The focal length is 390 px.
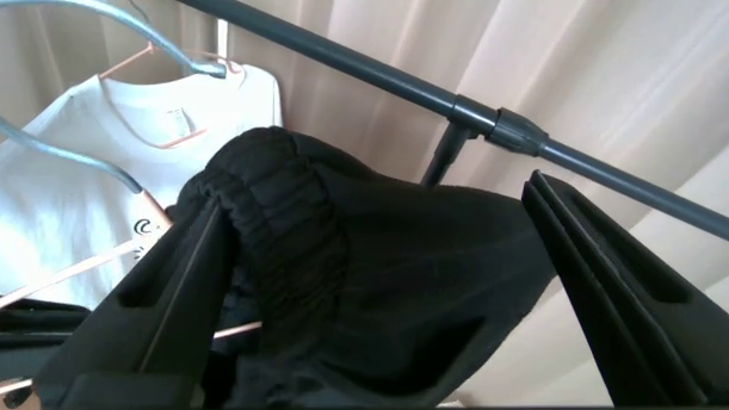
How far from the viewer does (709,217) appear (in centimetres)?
33.1

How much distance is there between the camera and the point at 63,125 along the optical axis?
0.45 meters

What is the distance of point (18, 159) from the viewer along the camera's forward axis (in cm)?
43.2

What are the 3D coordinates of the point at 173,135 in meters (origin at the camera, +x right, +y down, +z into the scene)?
(-0.282, -0.103, 0.561)

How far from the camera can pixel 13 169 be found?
0.43 meters

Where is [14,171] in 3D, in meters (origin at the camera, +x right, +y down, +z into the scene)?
(-0.406, -0.040, 0.434)

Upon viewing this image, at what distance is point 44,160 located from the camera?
1.504ft

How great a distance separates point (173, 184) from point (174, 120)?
0.09 metres

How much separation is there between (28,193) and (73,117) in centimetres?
11.0

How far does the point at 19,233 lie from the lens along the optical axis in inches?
17.95

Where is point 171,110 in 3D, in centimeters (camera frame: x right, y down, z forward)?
(-27.6, -13.5, 54.1)

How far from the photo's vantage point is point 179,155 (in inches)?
22.31

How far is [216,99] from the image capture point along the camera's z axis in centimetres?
57.5

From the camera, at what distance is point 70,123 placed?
458 mm
